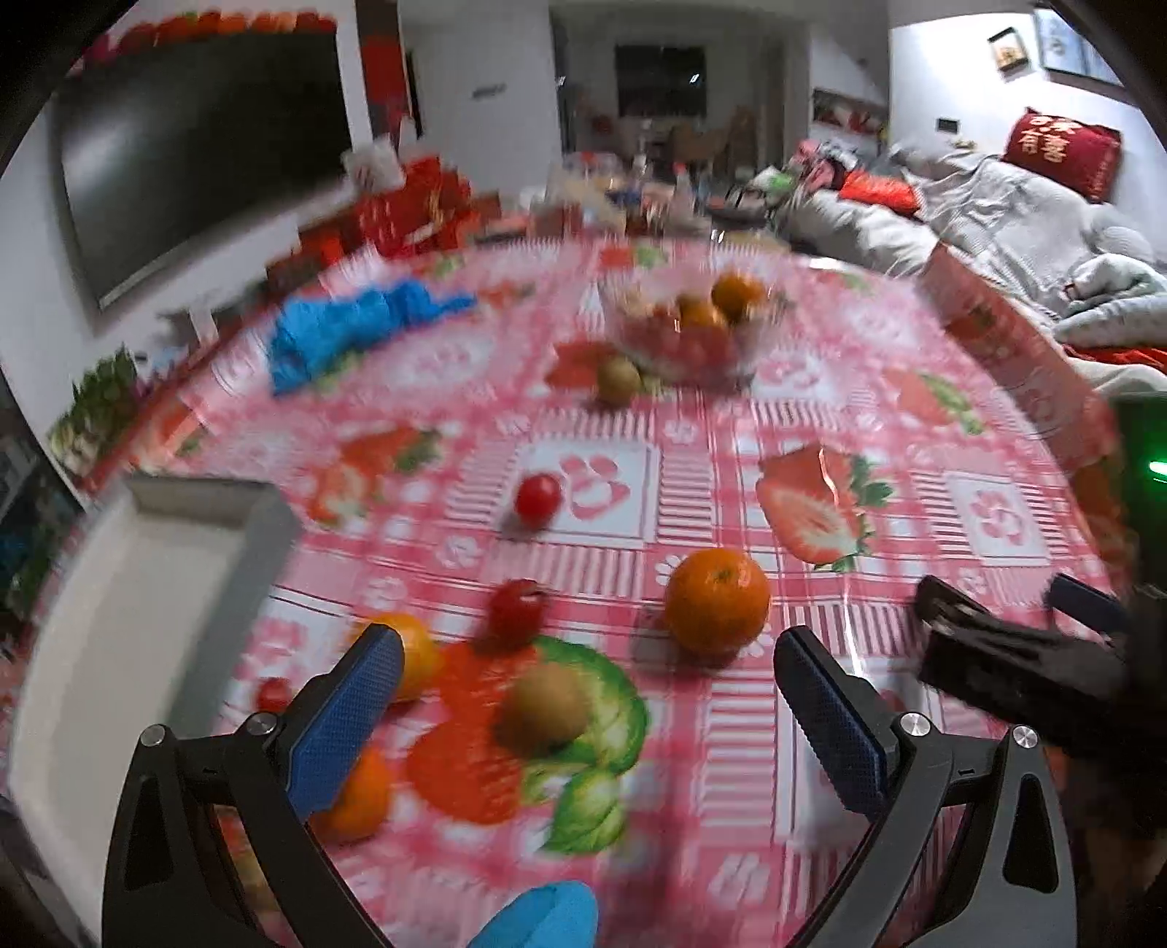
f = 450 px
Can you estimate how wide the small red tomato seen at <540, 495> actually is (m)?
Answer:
Something like 0.02 m.
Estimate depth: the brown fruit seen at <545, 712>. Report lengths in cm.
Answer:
That's 13 cm.
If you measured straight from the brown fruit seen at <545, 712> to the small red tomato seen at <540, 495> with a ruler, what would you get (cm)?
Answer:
Roughly 10 cm.
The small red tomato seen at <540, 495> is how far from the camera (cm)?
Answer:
The camera is 20 cm from the small red tomato seen at <540, 495>.
